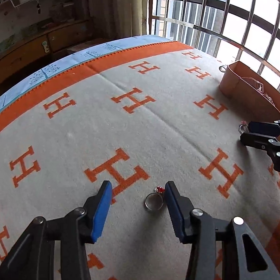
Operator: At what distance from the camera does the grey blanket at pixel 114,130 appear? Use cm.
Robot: about 16.3 centimetres
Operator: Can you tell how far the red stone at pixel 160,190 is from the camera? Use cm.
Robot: about 12.5 centimetres
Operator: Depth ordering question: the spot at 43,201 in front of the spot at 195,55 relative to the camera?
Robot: yes
